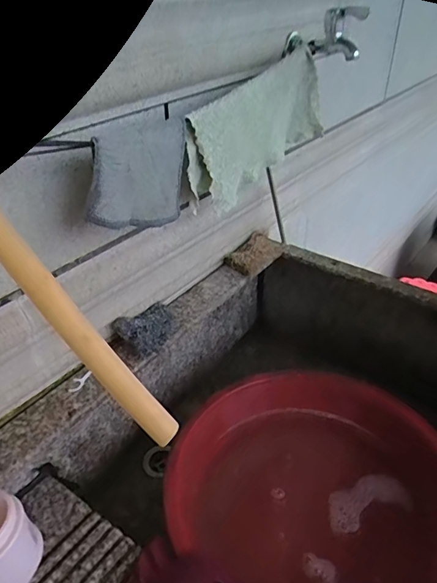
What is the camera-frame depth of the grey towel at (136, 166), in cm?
50.6
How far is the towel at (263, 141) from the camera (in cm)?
64.5
